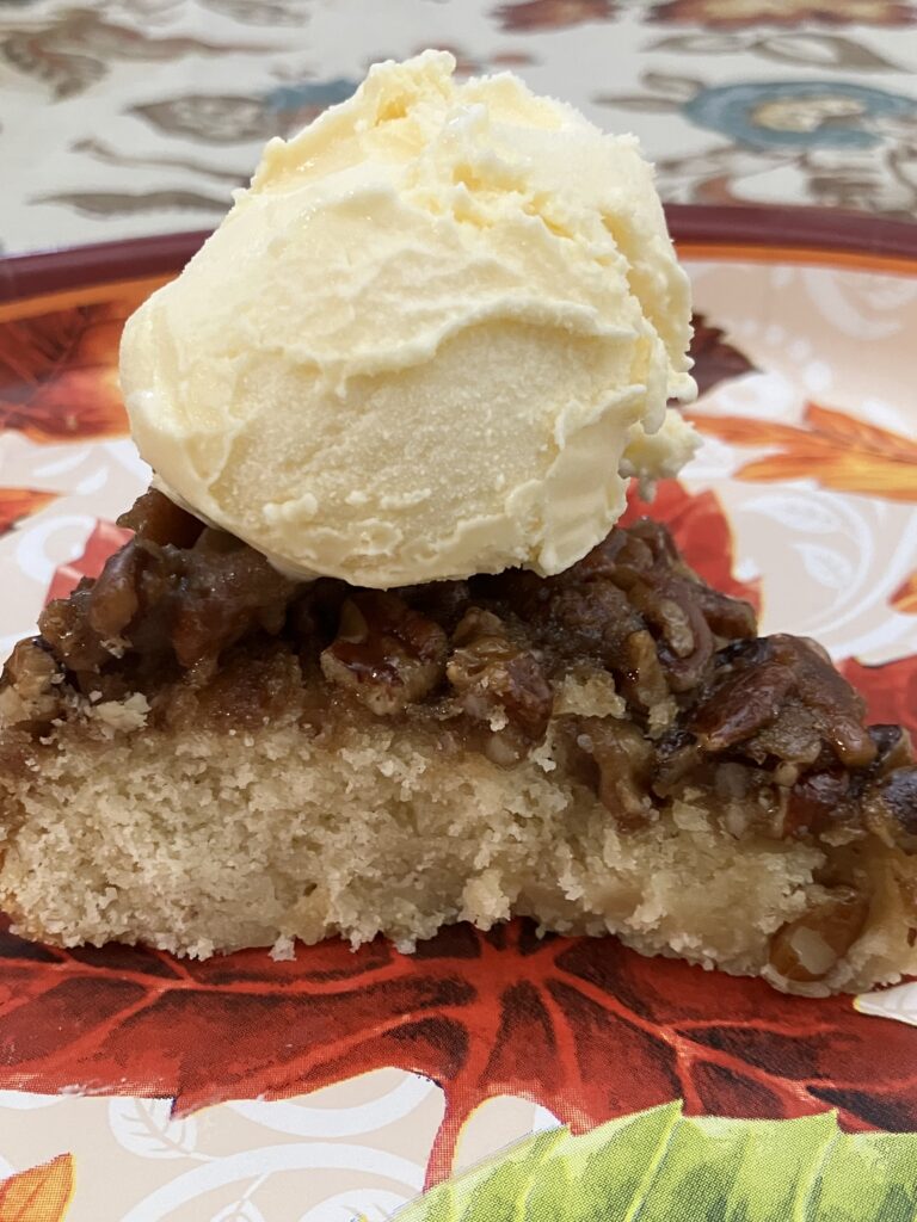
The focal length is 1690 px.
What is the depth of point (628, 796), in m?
0.188
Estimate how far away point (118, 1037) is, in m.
0.183
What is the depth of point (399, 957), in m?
0.196
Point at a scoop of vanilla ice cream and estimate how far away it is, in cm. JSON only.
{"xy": [419, 340], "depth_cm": 17.3}
